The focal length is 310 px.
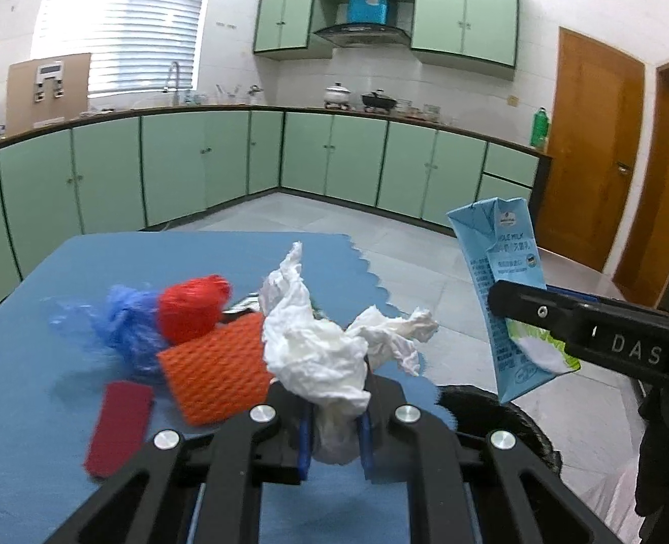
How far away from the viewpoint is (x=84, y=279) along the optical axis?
0.335m

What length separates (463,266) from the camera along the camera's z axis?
67.84 inches

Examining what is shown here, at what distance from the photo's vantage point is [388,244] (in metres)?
1.897

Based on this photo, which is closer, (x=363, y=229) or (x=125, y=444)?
(x=125, y=444)

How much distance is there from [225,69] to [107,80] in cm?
113.0

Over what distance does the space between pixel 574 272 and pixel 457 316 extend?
148.1 centimetres

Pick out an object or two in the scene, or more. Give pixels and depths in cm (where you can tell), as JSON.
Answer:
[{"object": "red crumpled wrapper", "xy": [193, 310], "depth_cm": 20.7}, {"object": "crumpled white tissue", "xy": [317, 348], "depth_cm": 8.5}, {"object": "blue cloth", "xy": [18, 404]}, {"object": "blue plastic bag", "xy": [124, 323], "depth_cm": 20.5}]

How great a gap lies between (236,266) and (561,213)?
2.675 metres

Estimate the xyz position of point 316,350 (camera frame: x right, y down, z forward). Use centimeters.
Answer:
(-0.5, 2.2, 8.5)

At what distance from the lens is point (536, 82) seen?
1788 millimetres

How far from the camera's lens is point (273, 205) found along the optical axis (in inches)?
93.11

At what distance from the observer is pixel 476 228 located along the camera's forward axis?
159 mm

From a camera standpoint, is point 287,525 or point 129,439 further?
point 129,439

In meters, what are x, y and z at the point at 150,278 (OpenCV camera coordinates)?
(-0.242, 0.008, 0.360)

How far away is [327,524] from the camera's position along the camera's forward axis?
5.68 inches

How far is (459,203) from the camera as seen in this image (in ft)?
6.685

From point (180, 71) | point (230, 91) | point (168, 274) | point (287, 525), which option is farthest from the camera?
point (230, 91)

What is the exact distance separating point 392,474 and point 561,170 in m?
2.784
